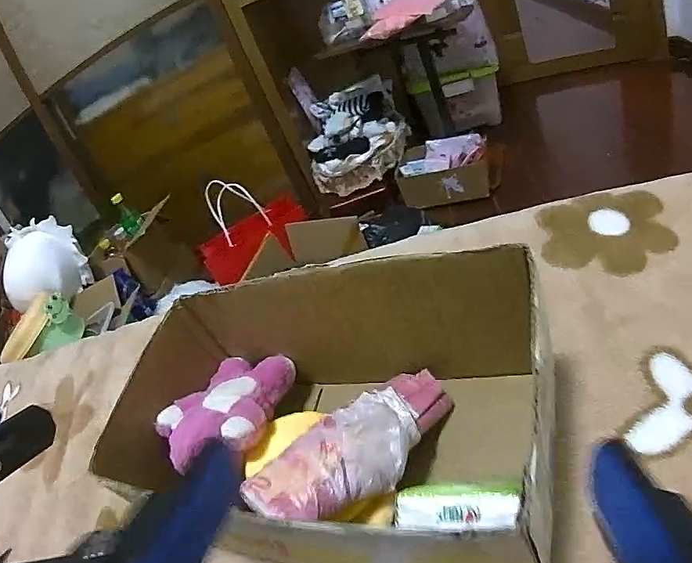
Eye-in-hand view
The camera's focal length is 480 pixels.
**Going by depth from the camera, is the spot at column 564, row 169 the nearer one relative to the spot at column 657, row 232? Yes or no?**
no

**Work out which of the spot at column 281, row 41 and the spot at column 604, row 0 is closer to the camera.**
spot at column 281, row 41

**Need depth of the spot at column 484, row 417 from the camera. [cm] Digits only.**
28

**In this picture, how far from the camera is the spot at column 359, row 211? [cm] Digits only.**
128

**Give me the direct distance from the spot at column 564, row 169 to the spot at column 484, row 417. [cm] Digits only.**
117

